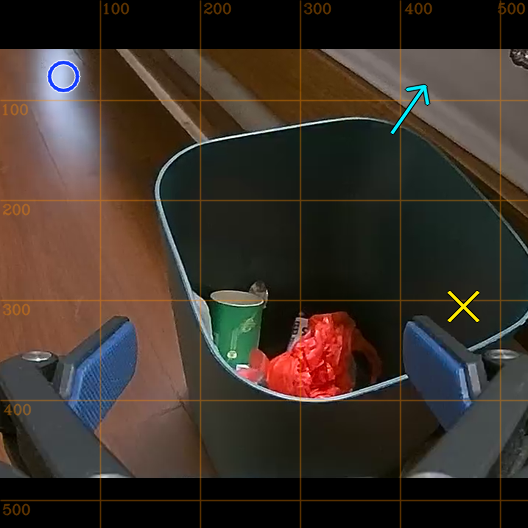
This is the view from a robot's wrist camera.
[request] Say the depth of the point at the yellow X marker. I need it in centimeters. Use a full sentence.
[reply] The scene depth at the point at the yellow X marker is 39.1 centimetres.
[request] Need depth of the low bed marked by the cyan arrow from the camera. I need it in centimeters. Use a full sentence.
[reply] Along the camera's viewing axis, the low bed marked by the cyan arrow is 43.0 centimetres out.
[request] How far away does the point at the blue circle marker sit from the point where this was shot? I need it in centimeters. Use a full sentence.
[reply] Along the camera's viewing axis, the point at the blue circle marker is 93.8 centimetres out.
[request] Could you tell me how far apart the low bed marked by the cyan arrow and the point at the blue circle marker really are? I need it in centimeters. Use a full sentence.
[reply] Taking depth into account, the low bed marked by the cyan arrow and the point at the blue circle marker are 74.2 centimetres apart.
